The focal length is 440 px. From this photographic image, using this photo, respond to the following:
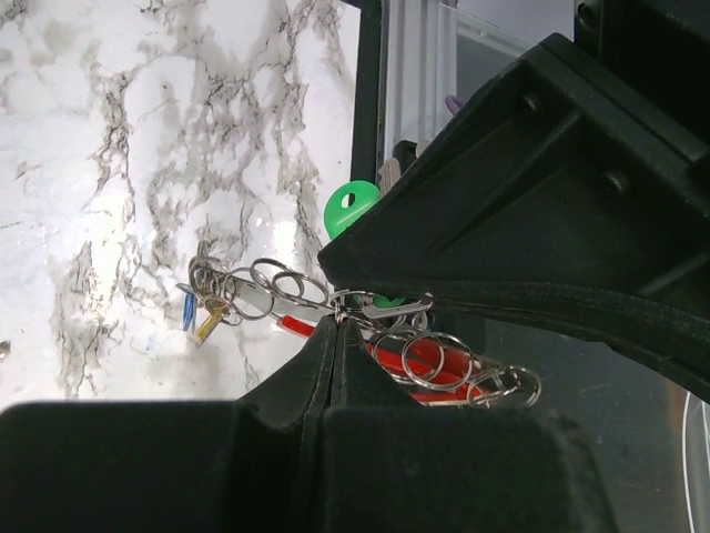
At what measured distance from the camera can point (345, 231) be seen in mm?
131

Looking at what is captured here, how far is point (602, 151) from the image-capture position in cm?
9.4

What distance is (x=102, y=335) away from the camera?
31.5cm

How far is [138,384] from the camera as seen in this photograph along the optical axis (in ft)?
1.047

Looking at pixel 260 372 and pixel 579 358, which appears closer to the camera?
pixel 260 372

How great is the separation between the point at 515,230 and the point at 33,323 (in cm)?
33.0

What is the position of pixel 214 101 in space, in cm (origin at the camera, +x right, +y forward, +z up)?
(-12.6, 37.9, 14.9)

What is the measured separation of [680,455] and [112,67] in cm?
76.8

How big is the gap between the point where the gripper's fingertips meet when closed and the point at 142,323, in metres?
0.238

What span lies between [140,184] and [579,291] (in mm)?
343

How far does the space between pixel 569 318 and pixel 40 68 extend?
0.404 m

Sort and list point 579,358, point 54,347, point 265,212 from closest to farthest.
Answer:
point 54,347 < point 265,212 < point 579,358

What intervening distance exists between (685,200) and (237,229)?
333 millimetres

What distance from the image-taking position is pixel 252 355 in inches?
14.07

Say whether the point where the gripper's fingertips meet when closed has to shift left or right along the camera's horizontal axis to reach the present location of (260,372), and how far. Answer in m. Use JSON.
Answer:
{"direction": "left", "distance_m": 0.074}

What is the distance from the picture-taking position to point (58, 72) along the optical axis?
13.04 inches

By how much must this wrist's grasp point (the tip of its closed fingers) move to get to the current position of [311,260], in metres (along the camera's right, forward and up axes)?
(-0.036, 0.243, 0.029)

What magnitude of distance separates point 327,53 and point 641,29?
0.397 meters

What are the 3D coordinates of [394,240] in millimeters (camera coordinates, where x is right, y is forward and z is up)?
(10, 122, 9)

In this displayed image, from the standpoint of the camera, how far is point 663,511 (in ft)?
1.734

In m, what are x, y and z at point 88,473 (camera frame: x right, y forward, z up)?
(-0.019, 0.031, -0.014)

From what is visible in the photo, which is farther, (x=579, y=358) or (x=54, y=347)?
(x=579, y=358)

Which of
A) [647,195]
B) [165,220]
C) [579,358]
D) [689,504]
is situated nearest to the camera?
[647,195]

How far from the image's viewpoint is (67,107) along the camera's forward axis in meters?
0.330

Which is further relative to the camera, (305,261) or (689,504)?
(689,504)

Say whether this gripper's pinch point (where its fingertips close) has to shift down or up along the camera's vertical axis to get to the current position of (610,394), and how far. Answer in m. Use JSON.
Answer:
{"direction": "down", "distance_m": 0.130}

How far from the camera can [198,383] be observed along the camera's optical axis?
337 millimetres
